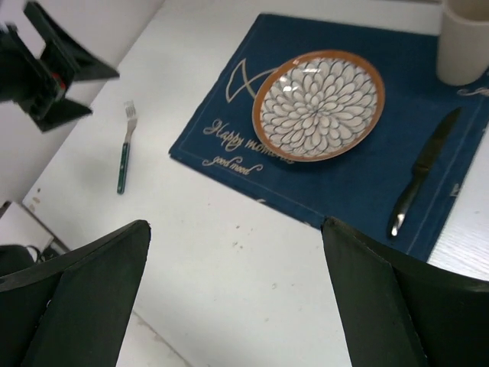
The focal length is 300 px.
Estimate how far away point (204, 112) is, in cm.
59.8
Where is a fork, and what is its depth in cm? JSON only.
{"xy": [131, 115], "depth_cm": 67.7}
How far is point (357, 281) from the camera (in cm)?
10.3
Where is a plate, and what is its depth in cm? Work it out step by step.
Pixel: (318, 106)
Endpoints: (258, 136), (379, 75)
Apparent size = √((379 - 258)² + (136 - 75)²) = 136 px
Real size ≈ 20.6 cm
Distance = focal length · real size / apparent size = 300 · 20.6 / 136 = 45.4 cm
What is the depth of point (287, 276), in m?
0.430
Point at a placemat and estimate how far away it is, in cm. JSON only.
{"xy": [355, 187], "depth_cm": 43.8}
